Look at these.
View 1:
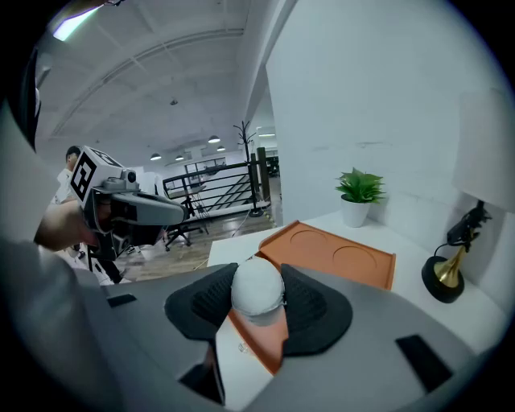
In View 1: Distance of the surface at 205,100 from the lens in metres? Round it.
2.9 meters
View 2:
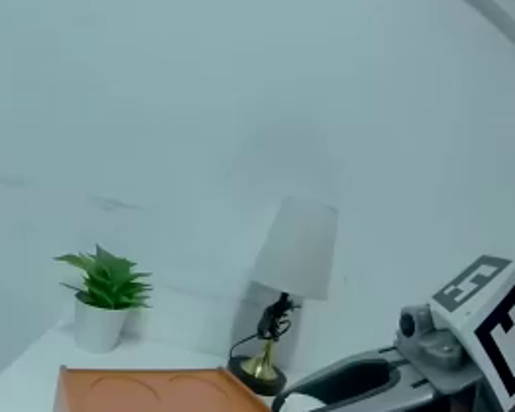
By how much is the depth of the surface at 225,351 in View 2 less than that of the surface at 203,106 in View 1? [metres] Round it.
2.5 meters
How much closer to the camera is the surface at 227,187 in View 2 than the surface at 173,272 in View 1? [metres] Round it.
0.5 meters
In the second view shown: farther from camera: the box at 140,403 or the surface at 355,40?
The surface at 355,40
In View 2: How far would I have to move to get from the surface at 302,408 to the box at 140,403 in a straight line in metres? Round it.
0.2 meters
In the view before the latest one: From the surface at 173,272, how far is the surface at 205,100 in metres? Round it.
4.5 meters
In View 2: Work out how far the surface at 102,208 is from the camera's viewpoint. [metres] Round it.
0.6 meters
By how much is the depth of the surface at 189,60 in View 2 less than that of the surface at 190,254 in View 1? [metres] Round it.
0.8 meters
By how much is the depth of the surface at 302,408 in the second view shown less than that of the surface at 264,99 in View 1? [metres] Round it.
1.9 meters
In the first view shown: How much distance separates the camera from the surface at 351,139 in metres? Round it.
0.4 meters
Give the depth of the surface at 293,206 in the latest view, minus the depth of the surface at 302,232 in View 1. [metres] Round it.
0.3 meters
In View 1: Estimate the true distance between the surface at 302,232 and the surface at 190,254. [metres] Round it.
1.7 meters
